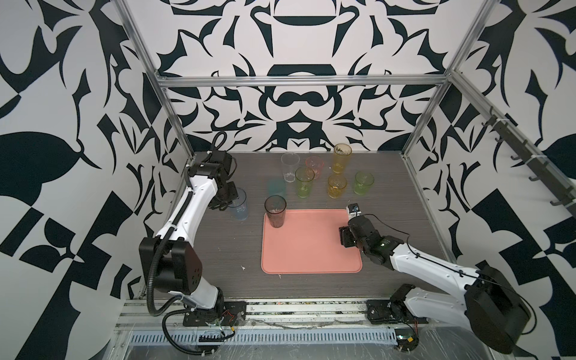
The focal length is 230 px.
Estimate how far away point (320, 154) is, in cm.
125.4
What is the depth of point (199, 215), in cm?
51.9
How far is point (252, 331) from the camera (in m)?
0.723
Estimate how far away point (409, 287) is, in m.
0.676
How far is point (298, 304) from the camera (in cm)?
78.9
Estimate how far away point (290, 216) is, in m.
0.999
